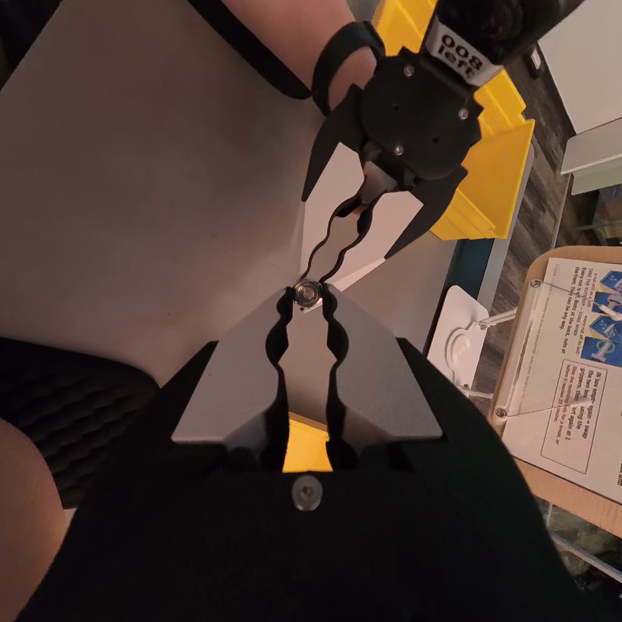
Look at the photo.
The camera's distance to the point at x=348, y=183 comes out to 160 millimeters.
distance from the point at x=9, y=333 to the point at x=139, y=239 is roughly 124 millimeters
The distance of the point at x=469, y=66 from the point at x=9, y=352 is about 360 millimeters.
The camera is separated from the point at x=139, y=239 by 254 millimeters.
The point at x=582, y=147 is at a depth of 2456 millimeters.
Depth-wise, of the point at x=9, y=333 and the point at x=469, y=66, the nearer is the point at x=469, y=66.
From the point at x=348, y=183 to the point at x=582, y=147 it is 3720 millimeters.
